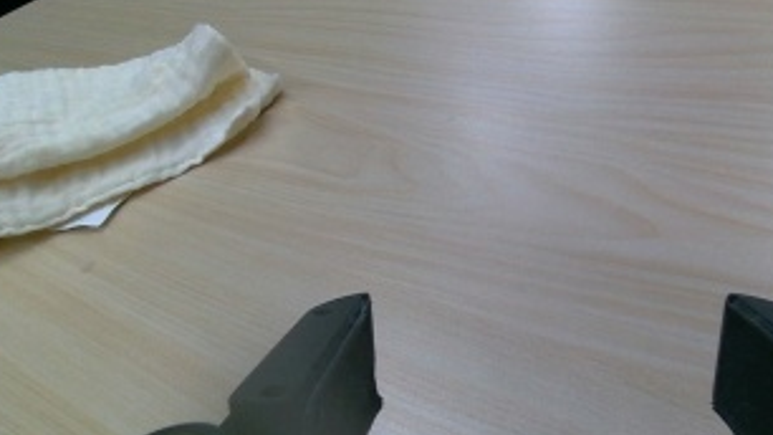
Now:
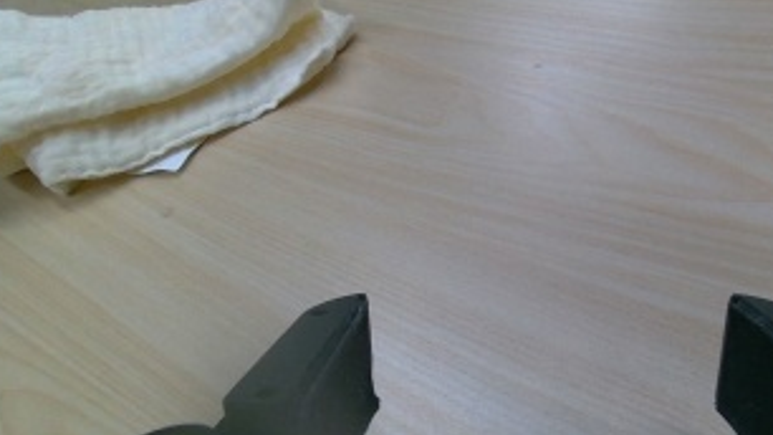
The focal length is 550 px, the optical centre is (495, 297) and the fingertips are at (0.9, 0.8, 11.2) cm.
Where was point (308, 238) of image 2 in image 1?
[227, 287]
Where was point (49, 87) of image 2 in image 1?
out of view
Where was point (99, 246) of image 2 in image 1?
[14, 303]
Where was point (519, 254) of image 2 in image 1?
[427, 295]
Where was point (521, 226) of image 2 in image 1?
[431, 269]
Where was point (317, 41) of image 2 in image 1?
[242, 99]
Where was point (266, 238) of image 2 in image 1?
[186, 289]
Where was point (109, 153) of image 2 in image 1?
[29, 210]
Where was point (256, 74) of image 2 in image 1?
[182, 131]
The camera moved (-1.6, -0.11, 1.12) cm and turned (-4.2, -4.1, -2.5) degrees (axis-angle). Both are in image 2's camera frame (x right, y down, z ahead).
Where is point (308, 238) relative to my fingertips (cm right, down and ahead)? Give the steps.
Match in image 1: (227, 287)
Lens distortion: small
Without the rotation = (227, 287) rotated by (4.2, 4.1, 2.5) degrees = (275, 237)
Disparity in x = 275 - 308 = -33 px
Pixels from centre = 275 - 495 = -220 px
Depth = (focal length · move right - pixels from centre · move ahead) / disparity = (550 · (-1.6) - (-220) · 1.12) / (-33) = (-880 - (-246.4)) / (-33) = -633.6 / (-33) = 19.2 cm
Right of the camera = (x - centre x) · depth / focal length = (308 - 495) · 19.2 / 550 = -6.5 cm
Down from the camera = (y - centre y) · depth / focal length = (238 - 297) · 19.2 / 550 = -2.1 cm
Offset = (right, down, depth) - fingertips = (-6.5, -2.1, 19.2) - (0.9, 0.8, 11.2) = (-7.4, -2.9, 8.0) cm
Between the fingers? no
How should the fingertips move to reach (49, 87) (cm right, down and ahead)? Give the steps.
Match in image 1: out of view, so can't triangulate
Estimated depth ≈ 22.8 cm
Right of the camera ≈ -18.7 cm
Down from the camera ≈ -8.8 cm
Offset = (right, down, depth) - fingertips = (-18.7, -8.8, 22.8) - (0.9, 0.8, 11.2) = (-19.6, -9.6, 11.6) cm
Between the fingers? no
